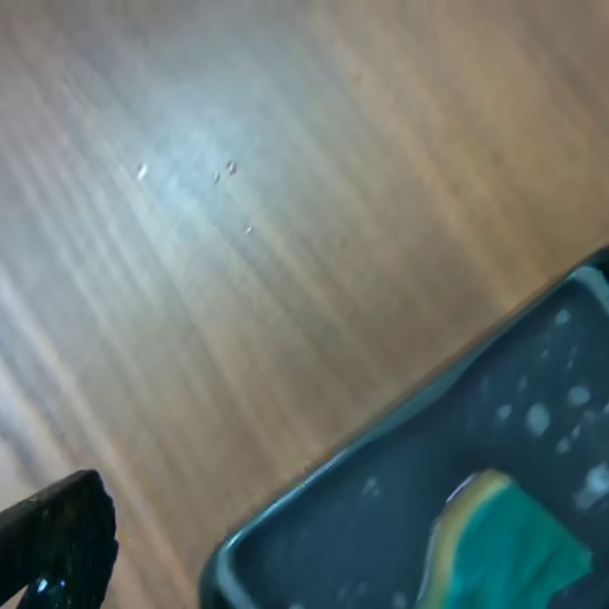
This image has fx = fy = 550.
Operator: Operator question: is the sponge at pixel (513, 542) to the gripper's left in this view? Return a boolean.
Robot: false
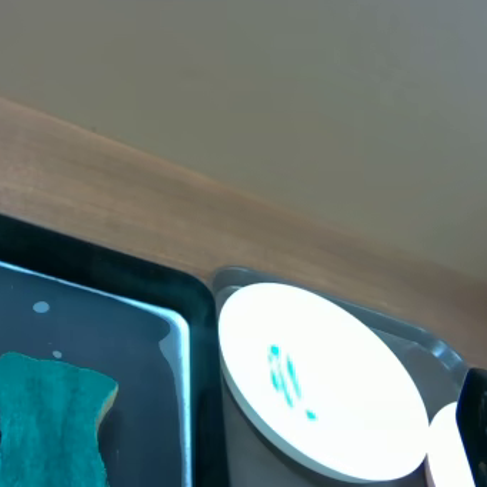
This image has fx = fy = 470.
Operator: Operator question: is the plate at pixel (320, 380) to the gripper's left in this view? Return a boolean.
Robot: false
